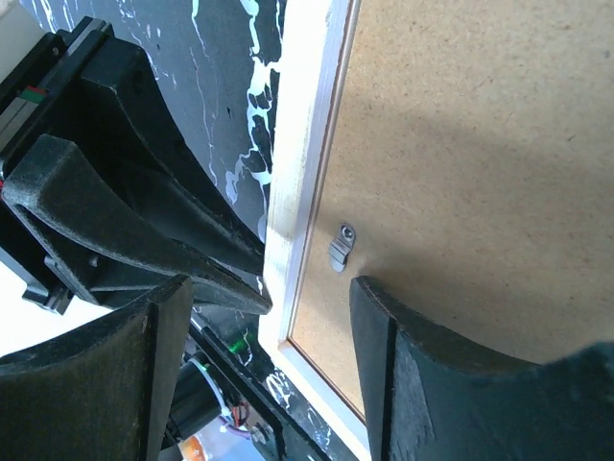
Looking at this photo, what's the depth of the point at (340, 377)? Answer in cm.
Somewhere near 19.7 centimetres.
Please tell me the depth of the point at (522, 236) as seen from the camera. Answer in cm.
I'd say 9.8 centimetres.
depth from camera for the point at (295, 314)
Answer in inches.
I'd say 7.9 inches.
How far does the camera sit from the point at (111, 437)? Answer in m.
Depth: 0.080 metres.
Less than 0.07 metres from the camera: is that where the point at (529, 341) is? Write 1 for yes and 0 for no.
0
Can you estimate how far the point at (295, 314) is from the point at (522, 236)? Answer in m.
Looks like 0.122 metres.
